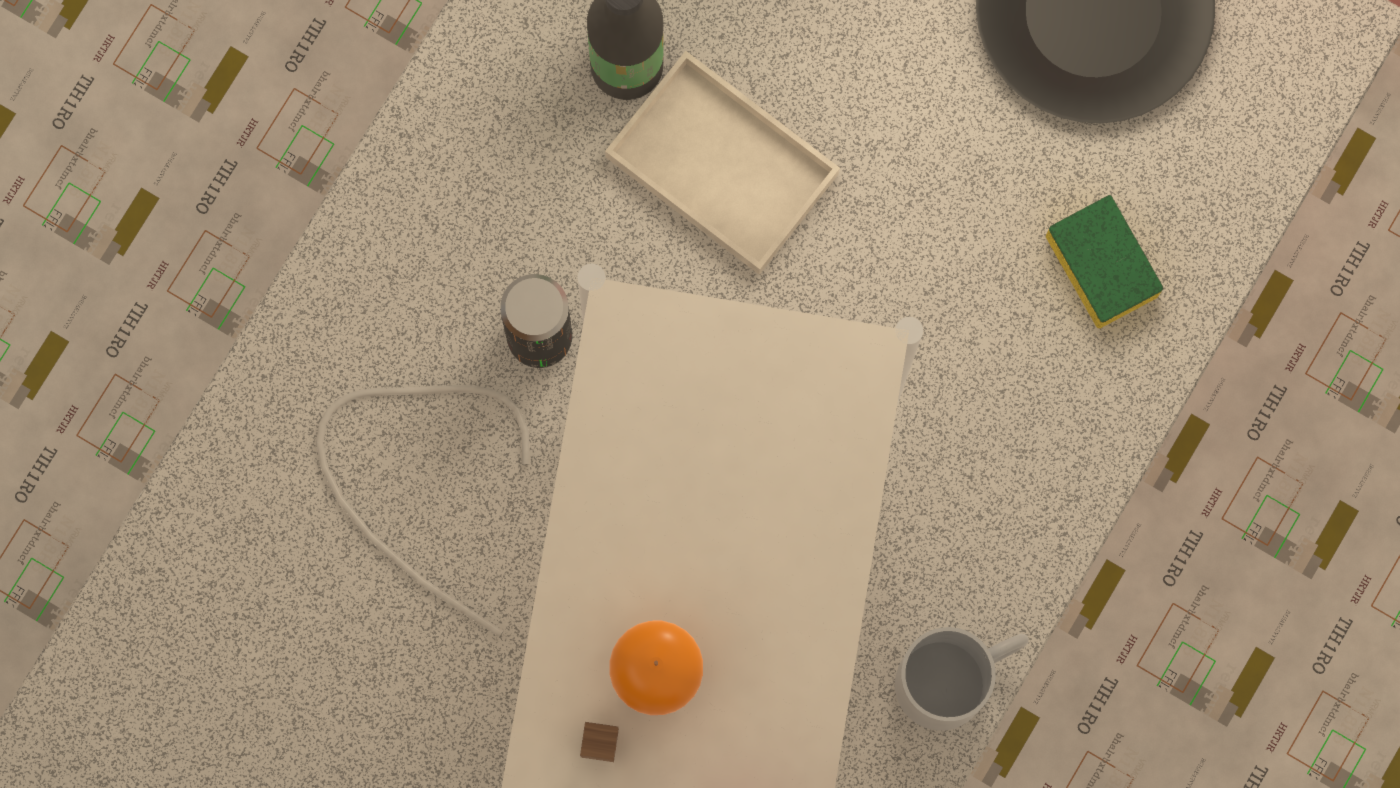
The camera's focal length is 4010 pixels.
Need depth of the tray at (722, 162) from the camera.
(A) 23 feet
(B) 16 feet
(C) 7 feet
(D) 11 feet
(D)
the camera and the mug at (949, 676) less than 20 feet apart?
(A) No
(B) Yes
(B)
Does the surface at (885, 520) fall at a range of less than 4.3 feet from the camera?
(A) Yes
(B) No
(B)
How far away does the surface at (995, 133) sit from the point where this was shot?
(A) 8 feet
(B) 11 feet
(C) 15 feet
(B)
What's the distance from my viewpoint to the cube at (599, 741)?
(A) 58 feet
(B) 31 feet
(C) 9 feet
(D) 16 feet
(C)
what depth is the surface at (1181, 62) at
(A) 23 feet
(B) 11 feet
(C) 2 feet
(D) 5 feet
(B)
